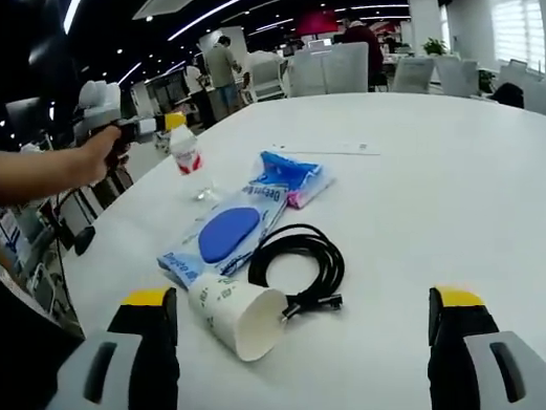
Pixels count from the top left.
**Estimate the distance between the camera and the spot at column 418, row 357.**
133 millimeters

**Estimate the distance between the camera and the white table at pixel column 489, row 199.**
224 millimeters

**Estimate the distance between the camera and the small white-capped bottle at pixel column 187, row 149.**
360 millimeters

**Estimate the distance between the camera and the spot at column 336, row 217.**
310 millimeters

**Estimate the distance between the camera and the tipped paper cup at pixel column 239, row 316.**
161 millimeters

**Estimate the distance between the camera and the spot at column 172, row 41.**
4197 millimeters

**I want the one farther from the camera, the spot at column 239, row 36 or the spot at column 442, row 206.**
The spot at column 239, row 36

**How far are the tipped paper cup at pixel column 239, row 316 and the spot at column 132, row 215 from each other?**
488 millimeters

